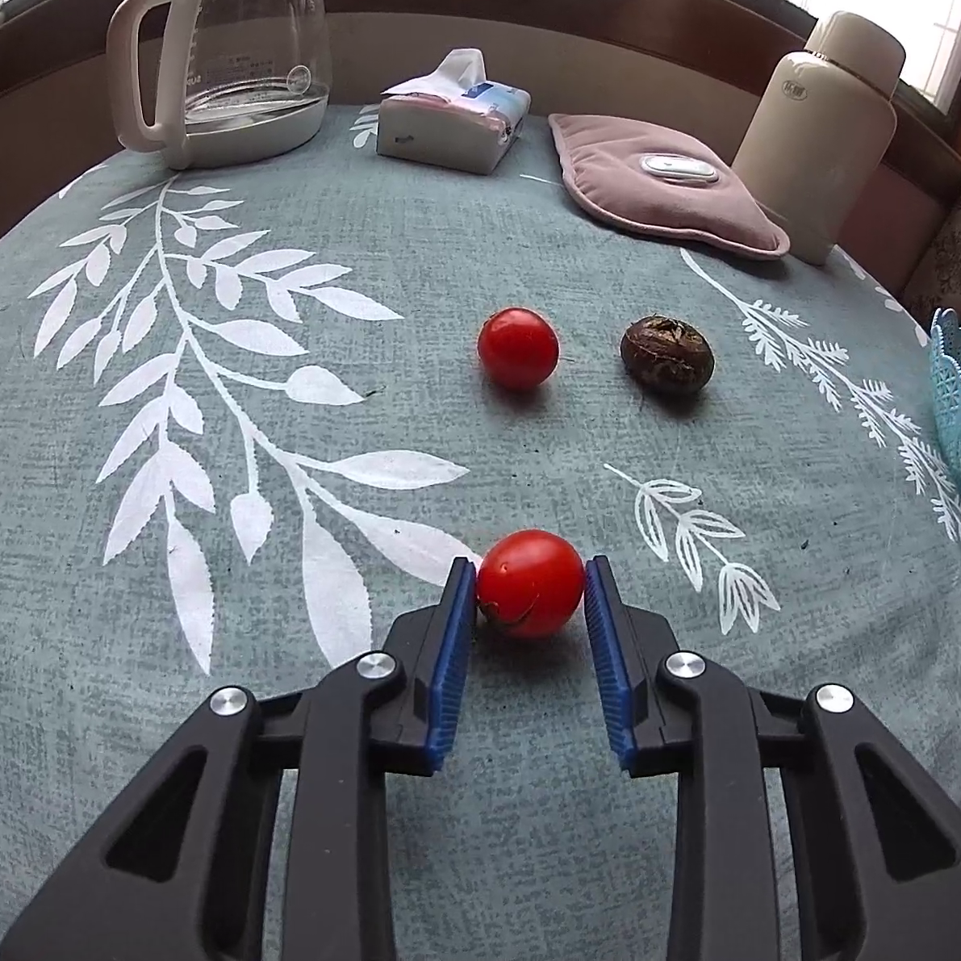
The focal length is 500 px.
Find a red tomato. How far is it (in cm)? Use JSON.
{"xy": [532, 573], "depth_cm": 10.9}
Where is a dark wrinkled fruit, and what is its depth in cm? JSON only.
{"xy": [666, 354], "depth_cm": 18.9}
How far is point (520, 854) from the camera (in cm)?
8.6
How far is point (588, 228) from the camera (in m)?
0.275
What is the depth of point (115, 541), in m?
0.108
